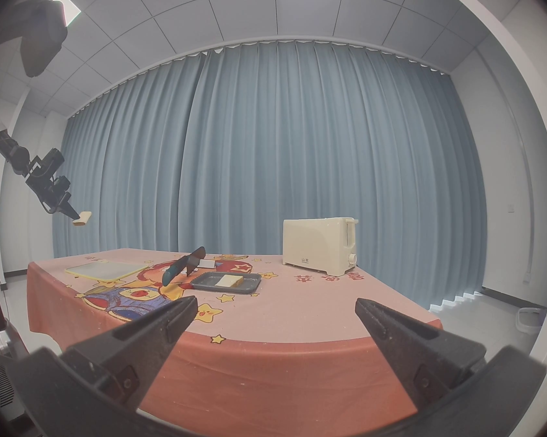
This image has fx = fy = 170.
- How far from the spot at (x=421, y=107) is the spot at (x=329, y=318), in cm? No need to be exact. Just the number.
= 209
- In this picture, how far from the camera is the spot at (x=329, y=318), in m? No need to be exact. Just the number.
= 0.24
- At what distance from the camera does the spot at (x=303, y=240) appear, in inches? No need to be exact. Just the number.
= 20
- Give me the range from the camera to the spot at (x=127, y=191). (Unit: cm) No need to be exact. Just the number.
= 137
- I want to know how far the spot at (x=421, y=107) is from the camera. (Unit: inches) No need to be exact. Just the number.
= 46
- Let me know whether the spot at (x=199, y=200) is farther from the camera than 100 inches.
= Nope.
